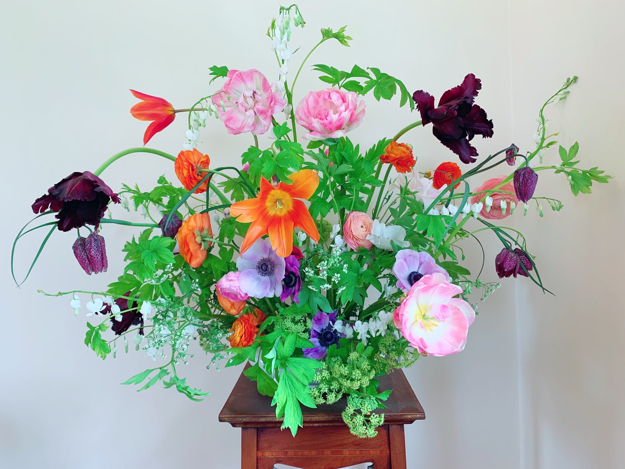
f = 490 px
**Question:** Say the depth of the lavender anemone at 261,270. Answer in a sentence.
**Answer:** The distance between the lens and the lavender anemone at 261,270 is 24.2 inches.

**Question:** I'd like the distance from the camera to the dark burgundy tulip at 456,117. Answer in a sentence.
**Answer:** The dark burgundy tulip at 456,117 has a depth from the camera of 22.9 inches.

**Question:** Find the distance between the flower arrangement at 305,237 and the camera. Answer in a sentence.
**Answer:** The z-distance from the camera to the flower arrangement at 305,237 is 25.5 inches.

